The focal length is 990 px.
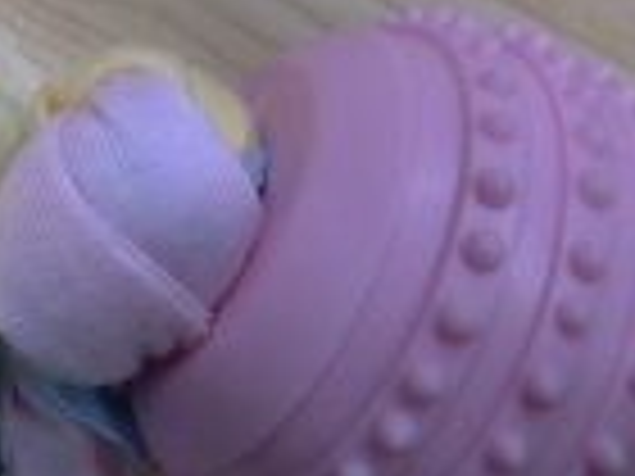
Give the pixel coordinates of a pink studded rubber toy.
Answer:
(469, 355)

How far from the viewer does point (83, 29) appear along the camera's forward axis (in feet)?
0.435

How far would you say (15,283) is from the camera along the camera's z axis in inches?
2.63

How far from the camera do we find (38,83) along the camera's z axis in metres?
0.130

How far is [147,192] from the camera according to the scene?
0.064 meters

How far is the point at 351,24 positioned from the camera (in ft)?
0.459

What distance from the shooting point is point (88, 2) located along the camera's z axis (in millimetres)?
134

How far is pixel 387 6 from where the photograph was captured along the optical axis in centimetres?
14.2
